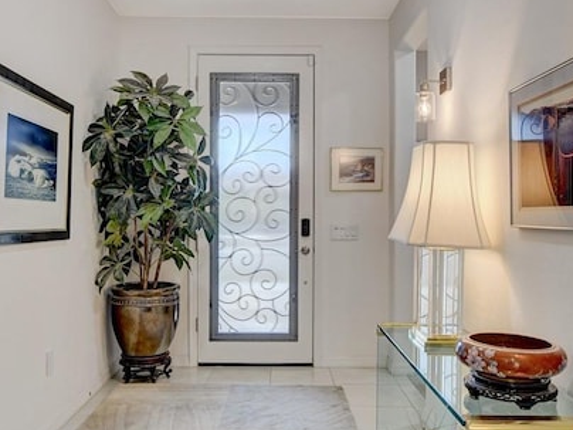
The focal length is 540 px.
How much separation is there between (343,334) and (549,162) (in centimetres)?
275

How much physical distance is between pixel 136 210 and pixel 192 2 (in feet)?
5.05

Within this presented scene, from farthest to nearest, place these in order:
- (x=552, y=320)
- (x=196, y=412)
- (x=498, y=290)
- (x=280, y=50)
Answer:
(x=280, y=50) → (x=196, y=412) → (x=498, y=290) → (x=552, y=320)

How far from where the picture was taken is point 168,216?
354 cm

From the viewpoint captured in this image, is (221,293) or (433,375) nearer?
(433,375)

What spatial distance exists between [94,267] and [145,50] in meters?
1.69

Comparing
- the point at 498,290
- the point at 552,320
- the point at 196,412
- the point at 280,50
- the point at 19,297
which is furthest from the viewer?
the point at 280,50

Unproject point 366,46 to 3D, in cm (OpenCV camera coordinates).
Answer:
(61, -128, 405)

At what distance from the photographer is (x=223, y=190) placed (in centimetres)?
403

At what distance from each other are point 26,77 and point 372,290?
2.75 metres

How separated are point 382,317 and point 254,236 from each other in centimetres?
115

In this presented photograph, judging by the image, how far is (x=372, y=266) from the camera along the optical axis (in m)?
4.09

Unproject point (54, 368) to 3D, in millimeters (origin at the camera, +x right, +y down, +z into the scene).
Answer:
(-1219, 804, 2827)

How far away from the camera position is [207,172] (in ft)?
13.1

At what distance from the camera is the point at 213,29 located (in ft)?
13.2

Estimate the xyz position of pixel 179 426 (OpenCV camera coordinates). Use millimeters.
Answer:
(-577, 1136, 2905)

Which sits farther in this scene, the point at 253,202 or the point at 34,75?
the point at 253,202

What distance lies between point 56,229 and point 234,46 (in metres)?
2.00

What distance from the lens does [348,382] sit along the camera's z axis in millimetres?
3706

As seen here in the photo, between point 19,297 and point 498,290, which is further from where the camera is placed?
point 19,297

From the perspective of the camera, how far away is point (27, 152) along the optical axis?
2418mm

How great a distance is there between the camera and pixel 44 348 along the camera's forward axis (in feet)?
8.85

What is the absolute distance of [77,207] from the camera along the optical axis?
314 cm
